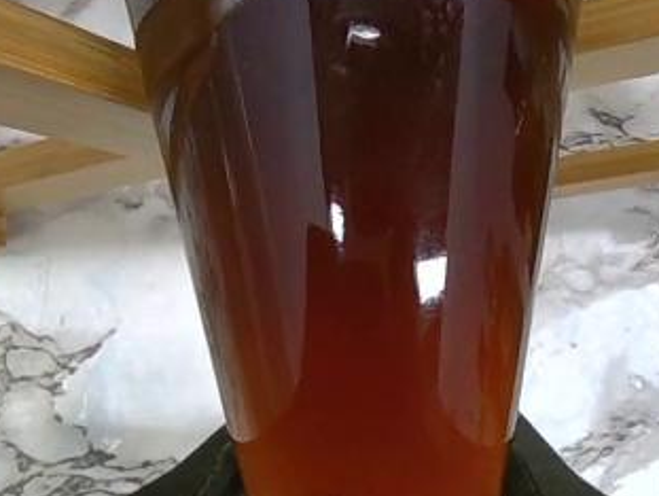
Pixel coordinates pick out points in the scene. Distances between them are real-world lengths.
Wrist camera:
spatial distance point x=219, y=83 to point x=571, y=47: 41 mm
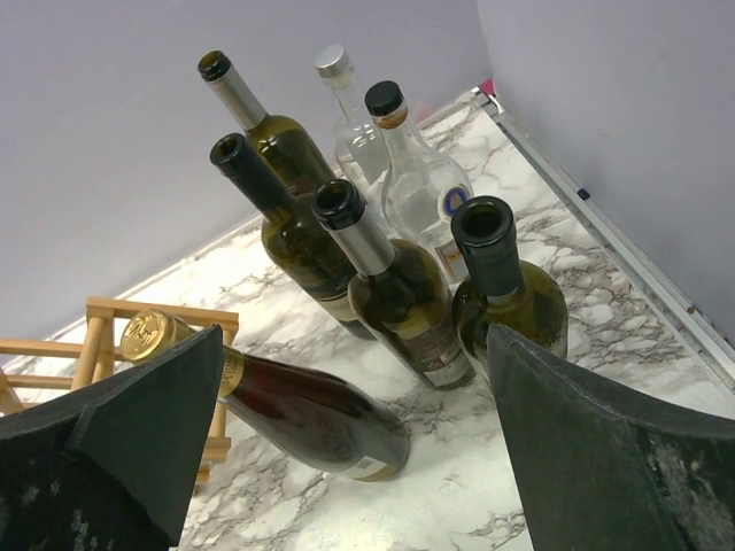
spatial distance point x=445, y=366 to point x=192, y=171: 452 mm
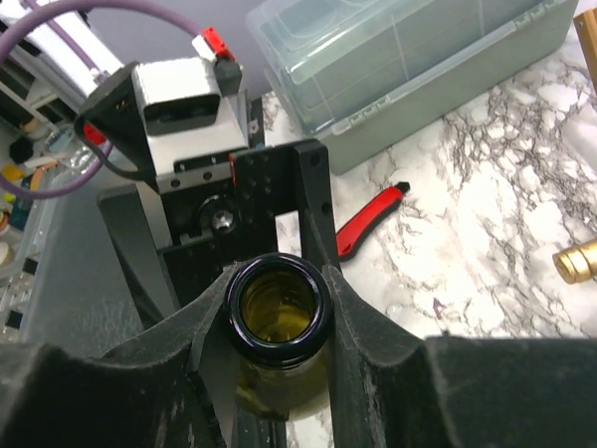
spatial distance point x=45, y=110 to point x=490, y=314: 2899 mm
